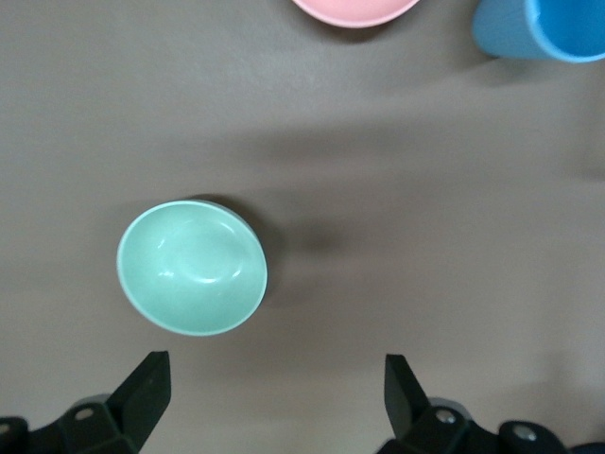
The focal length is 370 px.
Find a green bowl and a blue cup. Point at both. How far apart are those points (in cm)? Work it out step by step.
Green bowl: pixel (192, 264), depth ≈ 38.1 cm
Blue cup: pixel (563, 30), depth ≈ 28.1 cm
Gap across the image ≈ 37.1 cm
Depth gap = 38.1 - 28.1 = 10.0 cm
Straight-line distance = √(gap across the image² + depth gap²) = √(37.1² + 10.0²) = 38.4 cm
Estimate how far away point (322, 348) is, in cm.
42.6
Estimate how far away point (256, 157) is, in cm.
34.9
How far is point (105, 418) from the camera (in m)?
0.105
